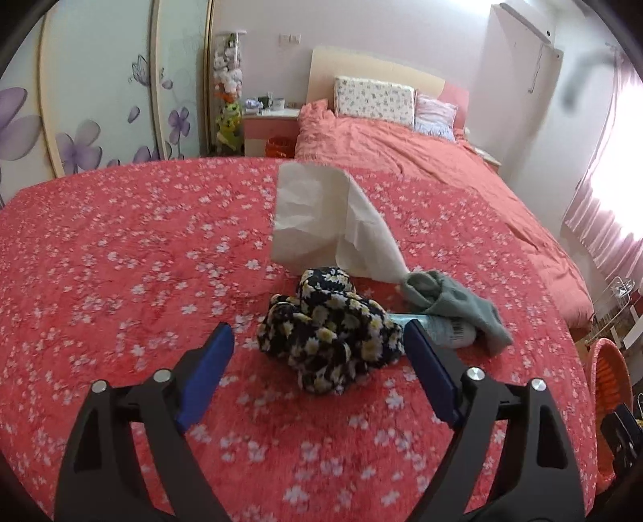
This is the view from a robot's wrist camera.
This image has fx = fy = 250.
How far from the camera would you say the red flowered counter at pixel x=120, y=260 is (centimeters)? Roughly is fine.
17 cm

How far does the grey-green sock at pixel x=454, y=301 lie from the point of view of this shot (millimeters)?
147 mm

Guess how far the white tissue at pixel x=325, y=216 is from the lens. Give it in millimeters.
154 mm

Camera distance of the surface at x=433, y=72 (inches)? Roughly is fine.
60 in

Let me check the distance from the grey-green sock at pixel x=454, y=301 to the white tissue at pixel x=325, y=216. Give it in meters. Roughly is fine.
0.10 m

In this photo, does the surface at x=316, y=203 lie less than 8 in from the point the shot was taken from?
yep

